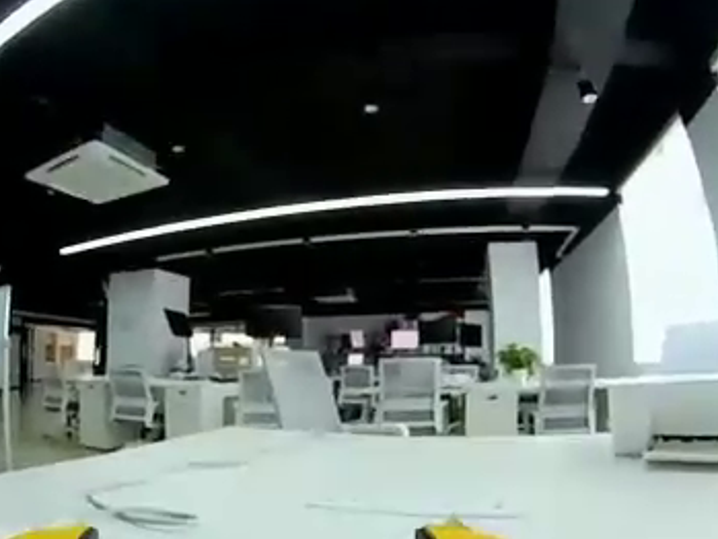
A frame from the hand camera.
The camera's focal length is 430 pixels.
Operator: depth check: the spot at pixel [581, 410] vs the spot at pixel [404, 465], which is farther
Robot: The spot at pixel [581, 410].
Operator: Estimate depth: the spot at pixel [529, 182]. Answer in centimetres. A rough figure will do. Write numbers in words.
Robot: Four hundred forty centimetres.
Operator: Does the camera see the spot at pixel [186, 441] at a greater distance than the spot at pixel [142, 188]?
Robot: No.
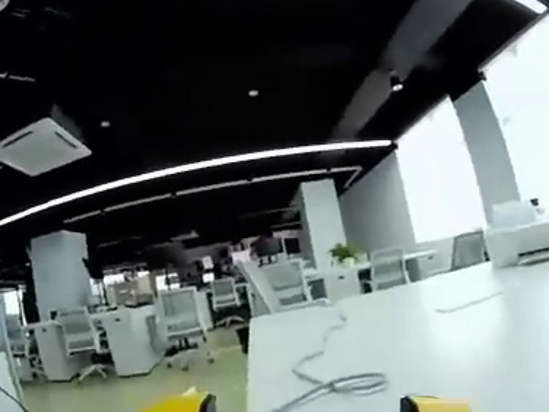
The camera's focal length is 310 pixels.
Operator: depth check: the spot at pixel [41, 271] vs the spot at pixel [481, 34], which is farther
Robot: The spot at pixel [41, 271].
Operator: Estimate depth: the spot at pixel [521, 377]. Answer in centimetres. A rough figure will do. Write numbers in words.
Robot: Twenty-one centimetres.
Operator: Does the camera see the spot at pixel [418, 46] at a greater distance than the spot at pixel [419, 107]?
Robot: No.
